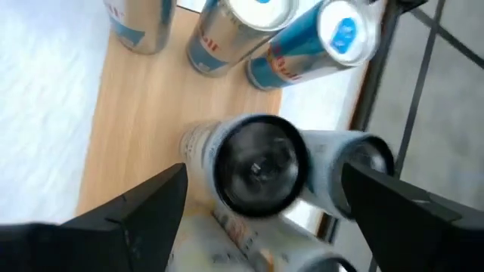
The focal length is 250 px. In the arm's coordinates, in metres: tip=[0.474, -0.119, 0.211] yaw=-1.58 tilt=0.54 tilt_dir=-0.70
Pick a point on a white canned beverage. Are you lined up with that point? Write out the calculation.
White canned beverage: at (244, 151)
Going straight down, the gripper lands at: (248, 173)
Offset right in the picture ≈ -0.003 m
Offset up in the picture ≈ 0.012 m
Picture right, in the arm's axes = (cos(yaw), sin(yaw)) = (cos(-1.58), sin(-1.58)) = (-0.009, -1.000)
Picture up, in the arm's axes = (-sin(yaw), cos(yaw)) = (1.000, -0.009)
Move = offset right * picture right + offset up * picture up = -0.003 * (-0.009, -1.000) + 0.012 * (1.000, -0.009) = (0.012, 0.003) m
New position = tip + move = (0.474, -0.119) + (0.012, 0.003) = (0.486, -0.116) m
Distance to move = sqrt(0.012^2 + 0.003^2) = 0.012 m
Lined up (within 0.02 m)? 0.012 < 0.02, so yes
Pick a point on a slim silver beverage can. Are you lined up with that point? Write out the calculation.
Slim silver beverage can: at (140, 17)
Going straight down, the gripper lands at: (248, 173)
Offset right in the picture ≈ -0.055 m
Offset up in the picture ≈ 0.101 m
Picture right, in the arm's axes = (cos(yaw), sin(yaw)) = (cos(-1.58), sin(-1.58)) = (-0.009, -1.000)
Picture up, in the arm's axes = (-sin(yaw), cos(yaw)) = (1.000, -0.009)
Move = offset right * picture right + offset up * picture up = -0.055 * (-0.009, -1.000) + 0.101 * (1.000, -0.009) = (0.101, 0.054) m
New position = tip + move = (0.474, -0.119) + (0.101, 0.054) = (0.575, -0.065) m
Distance to move = sqrt(0.101^2 + 0.054^2) = 0.115 m
Lined up (within 0.02 m)? 0.115 >= 0.02, so no
